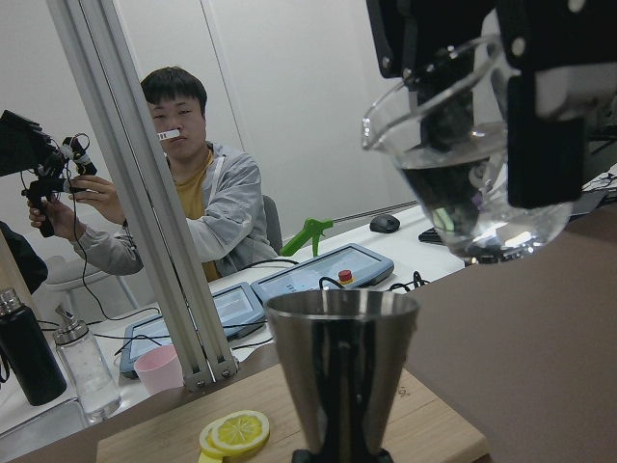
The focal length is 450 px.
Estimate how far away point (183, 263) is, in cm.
53.5
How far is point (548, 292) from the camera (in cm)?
58.5
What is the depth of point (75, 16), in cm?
45.7
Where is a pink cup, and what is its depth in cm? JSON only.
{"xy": [155, 367], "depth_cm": 76.3}
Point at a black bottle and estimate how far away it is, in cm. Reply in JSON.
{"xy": [24, 346], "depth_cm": 82.5}
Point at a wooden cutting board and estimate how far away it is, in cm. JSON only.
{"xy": [425, 431], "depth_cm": 39.2}
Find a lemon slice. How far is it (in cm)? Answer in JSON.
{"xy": [241, 431], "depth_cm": 43.7}
